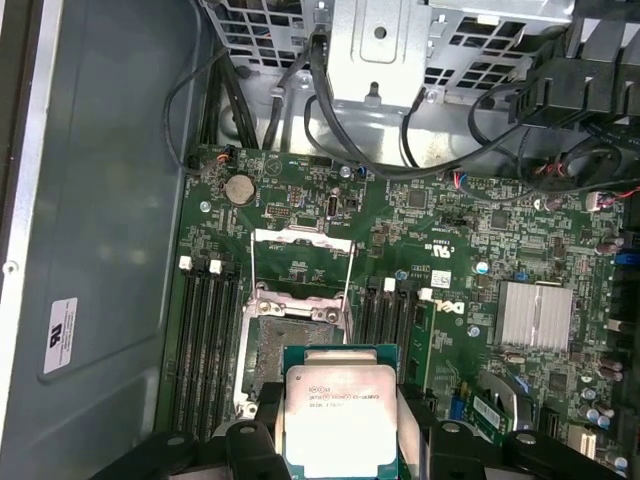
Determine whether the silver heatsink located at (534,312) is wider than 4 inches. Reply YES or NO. NO
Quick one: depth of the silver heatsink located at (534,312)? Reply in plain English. The camera is 10.2 inches from the silver heatsink located at (534,312).
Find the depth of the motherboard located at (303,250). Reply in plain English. That's 10.8 inches.
